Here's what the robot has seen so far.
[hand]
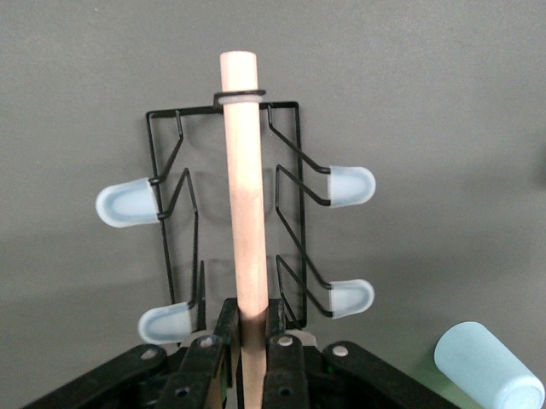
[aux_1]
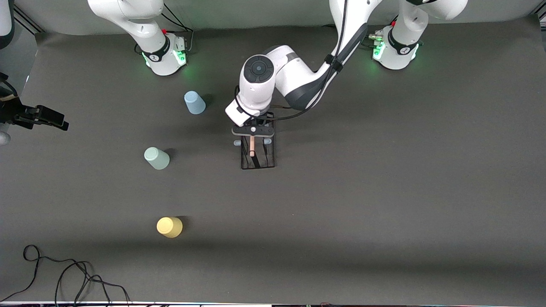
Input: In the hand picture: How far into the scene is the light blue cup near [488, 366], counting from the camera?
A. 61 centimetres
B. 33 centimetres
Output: B.
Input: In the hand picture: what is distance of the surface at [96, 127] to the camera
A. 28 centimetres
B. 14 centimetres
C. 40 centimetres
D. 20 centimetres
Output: A.
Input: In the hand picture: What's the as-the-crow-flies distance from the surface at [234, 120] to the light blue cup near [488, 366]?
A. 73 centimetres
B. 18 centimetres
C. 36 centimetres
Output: C.
